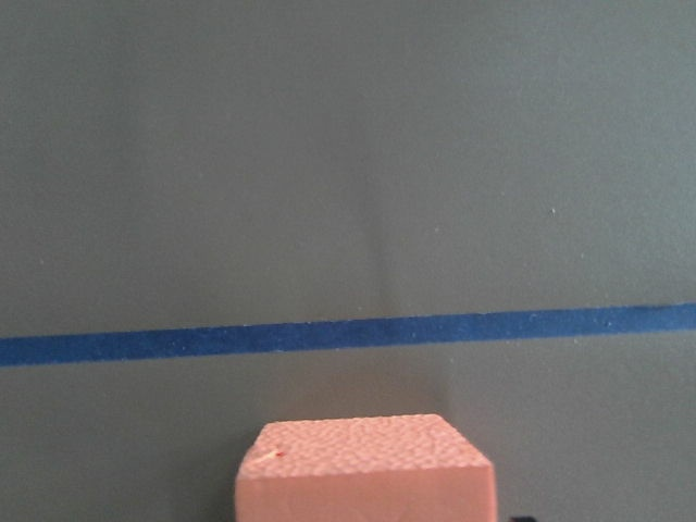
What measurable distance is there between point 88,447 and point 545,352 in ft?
0.548

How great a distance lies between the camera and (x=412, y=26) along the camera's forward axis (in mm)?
194

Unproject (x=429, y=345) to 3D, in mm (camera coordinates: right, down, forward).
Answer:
(29, 30, 185)

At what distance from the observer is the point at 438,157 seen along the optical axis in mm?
190

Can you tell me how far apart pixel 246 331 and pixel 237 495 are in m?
0.065

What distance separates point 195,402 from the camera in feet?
0.592

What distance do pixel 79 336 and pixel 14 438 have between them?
0.137 feet

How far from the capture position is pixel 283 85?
190 mm

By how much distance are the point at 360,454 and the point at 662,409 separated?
12.0cm

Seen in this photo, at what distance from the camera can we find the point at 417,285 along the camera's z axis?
0.609 ft

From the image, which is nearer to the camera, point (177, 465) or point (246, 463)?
point (246, 463)

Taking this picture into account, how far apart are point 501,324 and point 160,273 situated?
126mm

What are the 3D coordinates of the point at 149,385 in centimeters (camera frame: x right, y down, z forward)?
(-7.1, 4.3, 18.0)

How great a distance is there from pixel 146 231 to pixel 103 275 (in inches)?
0.86

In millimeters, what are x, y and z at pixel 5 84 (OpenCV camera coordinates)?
(-127, -67, 187)

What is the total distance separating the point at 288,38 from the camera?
7.56 inches

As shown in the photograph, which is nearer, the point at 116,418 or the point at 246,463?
the point at 246,463

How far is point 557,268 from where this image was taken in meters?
0.188

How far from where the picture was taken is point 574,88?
195 millimetres

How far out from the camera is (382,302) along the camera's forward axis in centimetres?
18.5
